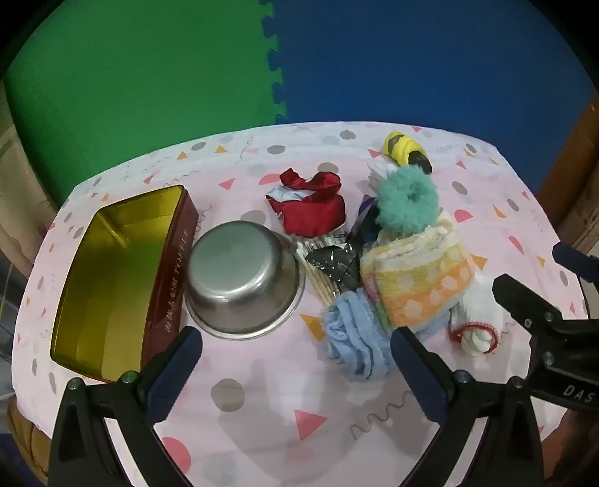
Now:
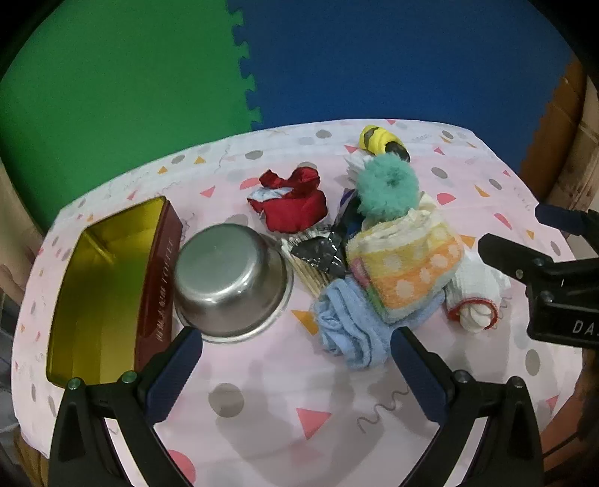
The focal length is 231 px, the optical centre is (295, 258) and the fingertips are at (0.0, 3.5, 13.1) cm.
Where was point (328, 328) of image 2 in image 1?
[334, 338]
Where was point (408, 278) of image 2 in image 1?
[418, 298]
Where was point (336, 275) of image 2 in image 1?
[347, 286]
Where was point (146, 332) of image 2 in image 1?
[156, 319]
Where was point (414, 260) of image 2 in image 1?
[426, 281]
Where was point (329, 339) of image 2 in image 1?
[334, 348]
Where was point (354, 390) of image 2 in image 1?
[351, 399]
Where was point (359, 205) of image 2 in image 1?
[378, 216]
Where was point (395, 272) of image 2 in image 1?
[407, 292]
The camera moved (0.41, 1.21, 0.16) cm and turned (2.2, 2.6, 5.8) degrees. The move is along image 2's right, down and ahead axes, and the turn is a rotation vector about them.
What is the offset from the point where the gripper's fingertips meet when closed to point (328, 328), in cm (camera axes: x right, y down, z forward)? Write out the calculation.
Match in image 1: (334, 338)
Lens distortion: small
Without the rotation = (334, 338) rotated by (-2.2, -2.6, -5.8) degrees = (332, 344)
Parallax in y = 344 − 328 = 16 px
Pixels from centre = 344 − 258 = 86 px
Depth = (focal length × move down − pixels from centre × move ahead) / parallax = (231 × 1.21 − 86 × 0.16) / 16 = (279.51 − 13.76) / 16 = 265.75 / 16 = 16.6 cm
Right of the camera ≈ 2.5 cm
Down from the camera ≈ 5.3 cm
From the fingertips = (right, down, depth) − fingertips = (2.5, 5.3, 16.6) − (0.0, 3.5, 13.1) = (2.5, 1.8, 3.5) cm
Between the fingers? no
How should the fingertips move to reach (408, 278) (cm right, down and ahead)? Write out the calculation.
Match in image 1: (418, 298)
Lens distortion: too large to triangulate
Estimated depth ≈ 14.6 cm
Right of the camera ≈ 7.8 cm
Down from the camera ≈ 1.4 cm
From the fingertips = (right, down, depth) − fingertips = (7.8, 1.4, 14.6) − (0.0, 3.5, 13.1) = (7.8, -2.1, 1.5) cm
Between the fingers? no
